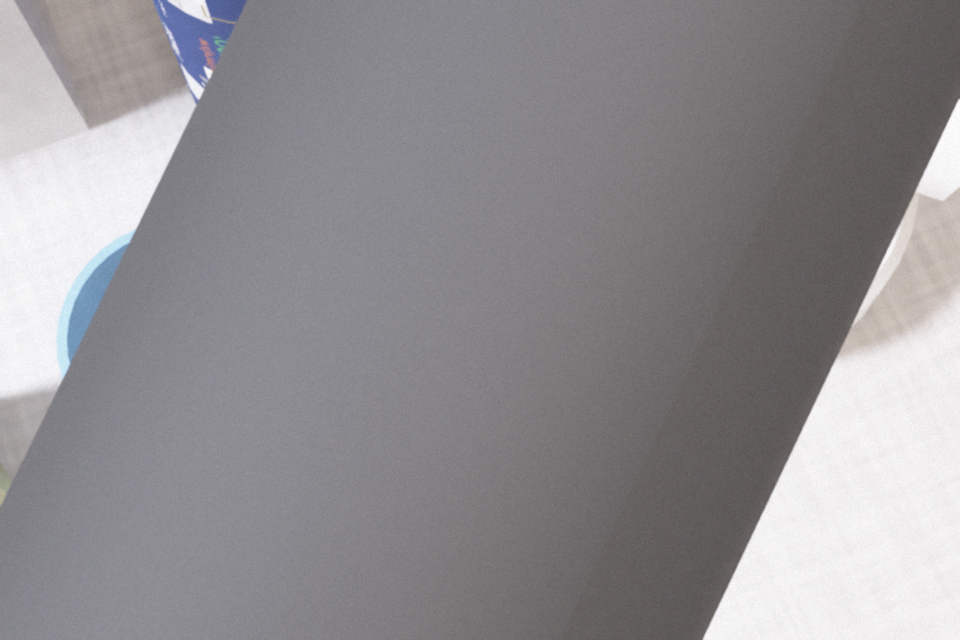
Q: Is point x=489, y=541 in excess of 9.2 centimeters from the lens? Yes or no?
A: yes
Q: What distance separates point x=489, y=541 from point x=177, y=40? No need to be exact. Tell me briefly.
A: About 38 centimeters.
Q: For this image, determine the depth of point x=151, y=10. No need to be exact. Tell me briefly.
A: Around 57 centimeters.
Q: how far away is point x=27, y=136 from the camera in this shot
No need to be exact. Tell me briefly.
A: Maybe 55 centimeters.
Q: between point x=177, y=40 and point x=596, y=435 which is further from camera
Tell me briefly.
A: That's point x=177, y=40.
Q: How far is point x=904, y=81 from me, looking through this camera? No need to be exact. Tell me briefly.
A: The camera is 16 centimeters from point x=904, y=81.
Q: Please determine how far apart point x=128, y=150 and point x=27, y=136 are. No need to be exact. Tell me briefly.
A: Around 3 centimeters.
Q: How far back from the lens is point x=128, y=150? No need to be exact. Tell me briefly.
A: About 56 centimeters from the camera.
